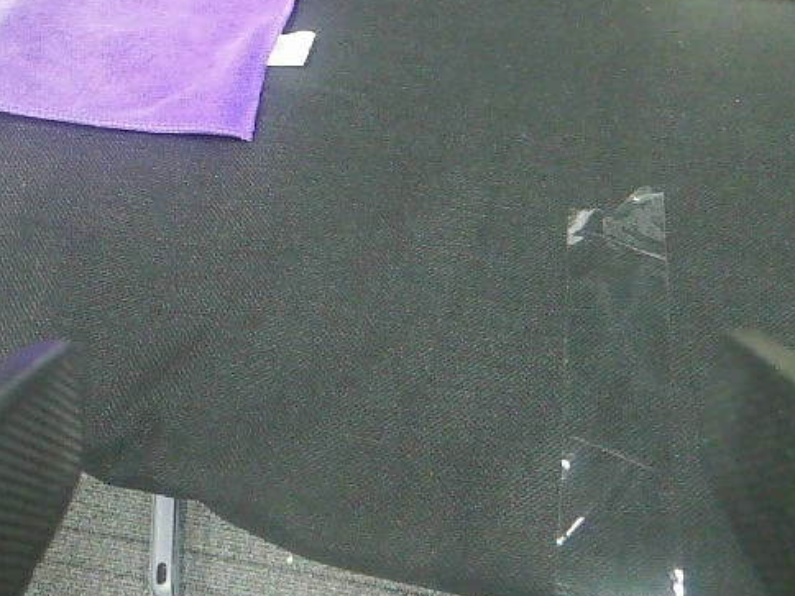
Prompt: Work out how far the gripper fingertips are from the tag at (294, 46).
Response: Measured at the fingertips, my distance to the tag at (294, 46) is 13.6 inches.

